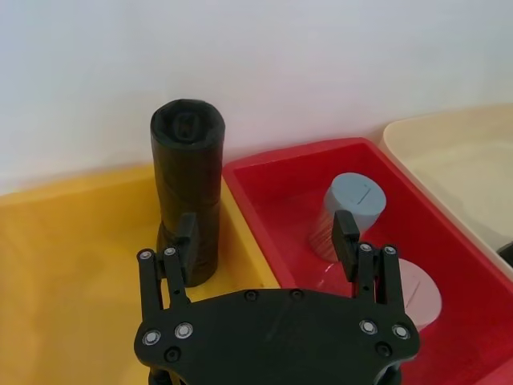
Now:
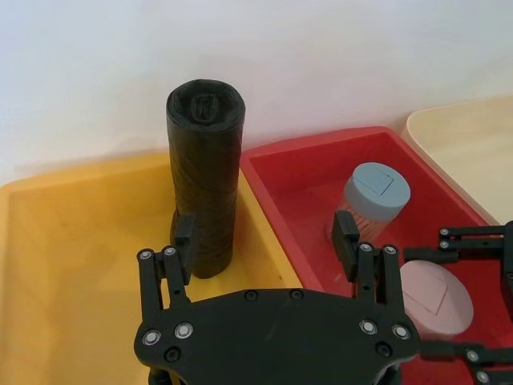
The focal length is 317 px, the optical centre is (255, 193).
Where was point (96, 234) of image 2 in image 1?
[82, 246]
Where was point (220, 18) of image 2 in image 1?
[202, 39]
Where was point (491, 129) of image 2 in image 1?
[463, 138]
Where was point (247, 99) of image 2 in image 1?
[229, 114]
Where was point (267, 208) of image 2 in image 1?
[249, 218]
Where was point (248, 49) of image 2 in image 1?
[229, 67]
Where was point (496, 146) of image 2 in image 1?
[469, 154]
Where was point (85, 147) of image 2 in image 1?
[71, 161]
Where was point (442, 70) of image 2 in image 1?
[415, 85]
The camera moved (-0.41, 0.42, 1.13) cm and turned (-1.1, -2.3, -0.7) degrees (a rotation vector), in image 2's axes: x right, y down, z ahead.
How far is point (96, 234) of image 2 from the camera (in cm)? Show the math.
In image 1: (82, 246)
Lens distortion: small
Without the rotation = (82, 246) rotated by (1.1, 2.3, 0.7) degrees = (98, 237)
Parallax in y = 237 - 234 = 3 px, too small to triangulate
Depth: about 28.5 cm
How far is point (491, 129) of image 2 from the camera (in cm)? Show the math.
In image 1: (463, 138)
Lens distortion: small
Without the rotation = (463, 138) rotated by (1.1, 2.3, 0.7) degrees = (483, 133)
Parallax in x = 483 - 491 = -8 px, too small to triangulate
Depth: about 47.9 cm
